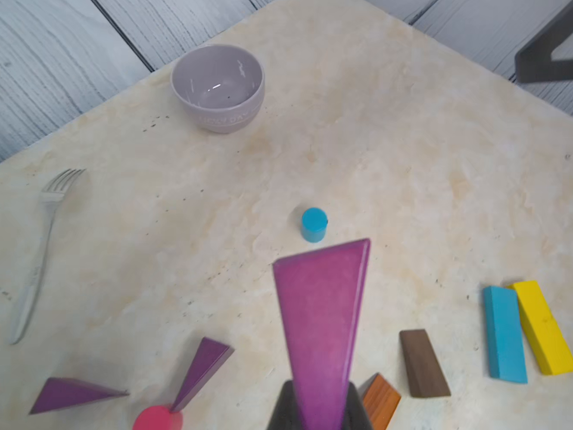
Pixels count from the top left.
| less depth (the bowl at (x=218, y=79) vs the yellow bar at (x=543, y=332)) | the yellow bar |
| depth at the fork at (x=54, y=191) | 13 in |
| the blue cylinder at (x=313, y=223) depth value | 12 in |
